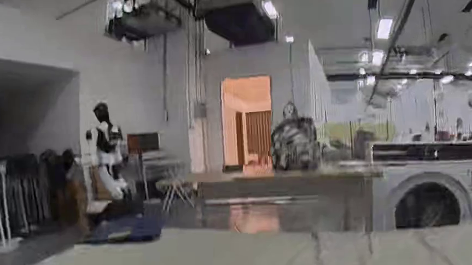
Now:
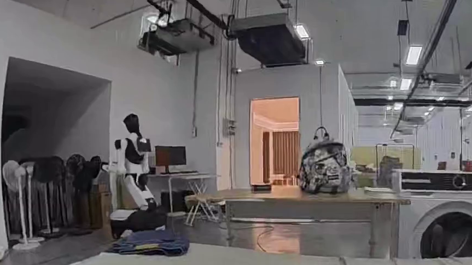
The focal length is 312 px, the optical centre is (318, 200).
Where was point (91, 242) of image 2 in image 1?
[68, 238]
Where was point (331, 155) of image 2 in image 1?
[300, 131]
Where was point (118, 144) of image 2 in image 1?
[89, 135]
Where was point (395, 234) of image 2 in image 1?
[369, 207]
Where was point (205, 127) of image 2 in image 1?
[176, 111]
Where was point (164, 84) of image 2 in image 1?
[133, 70]
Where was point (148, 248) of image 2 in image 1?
[120, 237]
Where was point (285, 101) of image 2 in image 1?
[256, 80]
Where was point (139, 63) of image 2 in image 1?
[106, 51]
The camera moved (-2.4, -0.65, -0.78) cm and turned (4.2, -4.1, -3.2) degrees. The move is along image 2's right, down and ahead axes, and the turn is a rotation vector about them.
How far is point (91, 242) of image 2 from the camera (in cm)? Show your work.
Match in image 1: (68, 238)
Lens distortion: too large to triangulate
Estimated depth ≈ 323.5 cm
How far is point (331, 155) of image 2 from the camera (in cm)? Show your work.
Match in image 1: (300, 131)
Lens distortion: small
Corrected for the turn = (300, 131) rotated by (-4.2, 4.1, 3.2) degrees = (326, 154)
Shift in x = 326 - 331 = -5 px, too small to triangulate
Estimated depth ≈ 152.3 cm
